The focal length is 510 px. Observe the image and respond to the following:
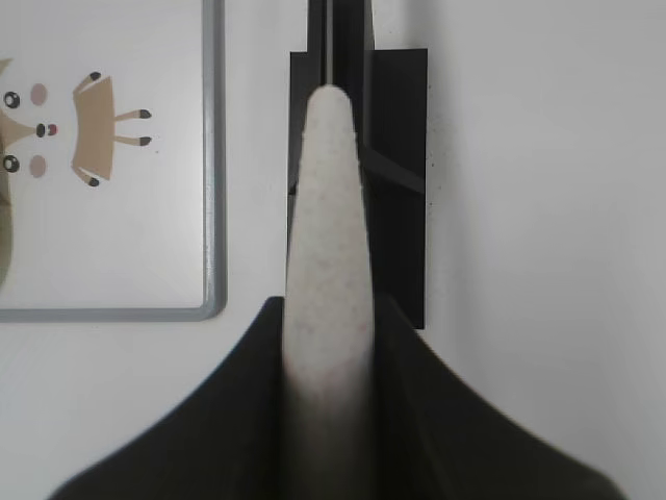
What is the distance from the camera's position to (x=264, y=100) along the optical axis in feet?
0.958

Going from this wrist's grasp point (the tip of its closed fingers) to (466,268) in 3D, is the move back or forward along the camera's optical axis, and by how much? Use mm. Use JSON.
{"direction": "forward", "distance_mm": 160}

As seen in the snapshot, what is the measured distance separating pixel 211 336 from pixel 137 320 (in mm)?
43

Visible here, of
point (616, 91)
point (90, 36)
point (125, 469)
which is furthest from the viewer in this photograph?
point (90, 36)

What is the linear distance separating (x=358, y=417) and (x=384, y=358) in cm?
1.1

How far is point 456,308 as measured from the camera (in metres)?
0.281

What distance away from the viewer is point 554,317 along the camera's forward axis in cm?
27.6

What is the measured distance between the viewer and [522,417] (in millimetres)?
278

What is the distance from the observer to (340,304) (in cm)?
9.3

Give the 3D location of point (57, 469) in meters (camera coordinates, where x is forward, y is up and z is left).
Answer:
(0.303, -0.141, 0.164)

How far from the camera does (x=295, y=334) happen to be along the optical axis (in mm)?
92

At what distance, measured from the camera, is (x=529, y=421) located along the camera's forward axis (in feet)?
0.910

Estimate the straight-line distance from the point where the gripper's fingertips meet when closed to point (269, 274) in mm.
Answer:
174

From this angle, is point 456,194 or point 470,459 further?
point 456,194

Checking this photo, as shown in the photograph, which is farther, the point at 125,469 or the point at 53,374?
the point at 53,374

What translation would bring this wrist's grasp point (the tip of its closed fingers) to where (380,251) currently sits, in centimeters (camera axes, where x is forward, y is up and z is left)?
(15.9, 1.4, -2.6)

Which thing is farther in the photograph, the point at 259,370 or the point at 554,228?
the point at 554,228

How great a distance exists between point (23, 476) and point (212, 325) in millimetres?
148

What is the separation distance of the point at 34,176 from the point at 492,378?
28.5 cm

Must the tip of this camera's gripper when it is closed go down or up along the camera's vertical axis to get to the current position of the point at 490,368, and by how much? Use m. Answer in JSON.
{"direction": "down", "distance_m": 0.049}

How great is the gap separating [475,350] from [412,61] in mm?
161

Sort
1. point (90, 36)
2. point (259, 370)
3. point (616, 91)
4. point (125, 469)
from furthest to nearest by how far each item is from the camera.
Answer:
point (90, 36) > point (616, 91) > point (259, 370) > point (125, 469)

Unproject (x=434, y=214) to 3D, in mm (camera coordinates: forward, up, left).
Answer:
(283, 9, -55)

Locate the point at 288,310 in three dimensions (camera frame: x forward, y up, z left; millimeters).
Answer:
(96, -15, 9)

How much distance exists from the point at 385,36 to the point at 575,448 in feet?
0.807

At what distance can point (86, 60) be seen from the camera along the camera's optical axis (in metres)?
0.298

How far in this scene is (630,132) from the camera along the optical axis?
0.272 metres
